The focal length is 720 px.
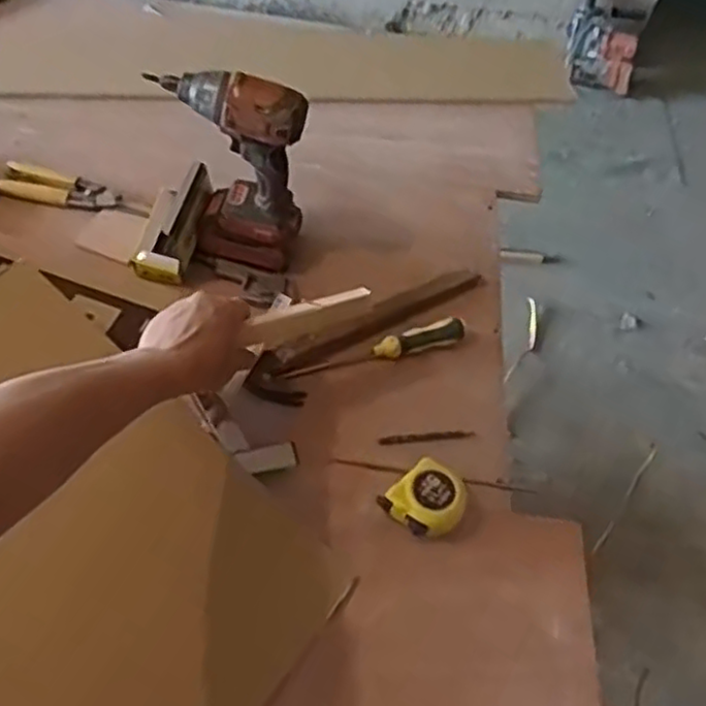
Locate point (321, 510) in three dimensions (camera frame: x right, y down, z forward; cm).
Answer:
(-3.1, 15.5, 71.6)

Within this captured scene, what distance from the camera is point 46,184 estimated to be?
34.92 inches

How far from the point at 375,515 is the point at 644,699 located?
3.162ft

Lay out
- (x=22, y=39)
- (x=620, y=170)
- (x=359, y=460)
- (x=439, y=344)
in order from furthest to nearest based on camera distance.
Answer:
(x=620, y=170) → (x=22, y=39) → (x=439, y=344) → (x=359, y=460)

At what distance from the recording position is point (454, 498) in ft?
2.323

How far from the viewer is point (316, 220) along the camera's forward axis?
1.004 metres

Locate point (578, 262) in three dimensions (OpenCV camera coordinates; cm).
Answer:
(60.3, -24.2, 192.2)

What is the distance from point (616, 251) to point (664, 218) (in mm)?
216

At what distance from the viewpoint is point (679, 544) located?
1.560 meters

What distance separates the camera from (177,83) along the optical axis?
716 millimetres

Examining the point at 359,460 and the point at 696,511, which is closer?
the point at 359,460

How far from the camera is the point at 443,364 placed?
0.825 metres

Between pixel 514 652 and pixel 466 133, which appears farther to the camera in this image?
pixel 466 133

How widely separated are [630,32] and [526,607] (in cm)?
203.3

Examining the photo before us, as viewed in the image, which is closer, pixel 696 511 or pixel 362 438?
pixel 362 438

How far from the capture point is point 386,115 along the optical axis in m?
1.042

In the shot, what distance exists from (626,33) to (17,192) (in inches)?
77.57

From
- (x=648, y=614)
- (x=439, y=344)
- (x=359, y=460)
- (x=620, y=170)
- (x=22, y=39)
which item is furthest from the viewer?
(x=620, y=170)

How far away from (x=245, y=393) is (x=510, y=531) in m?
0.307

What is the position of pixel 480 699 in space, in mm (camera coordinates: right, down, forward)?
(114, 309, 660)

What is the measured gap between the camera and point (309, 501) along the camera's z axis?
719 mm

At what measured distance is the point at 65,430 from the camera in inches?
17.04

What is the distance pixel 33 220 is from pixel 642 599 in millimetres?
1344
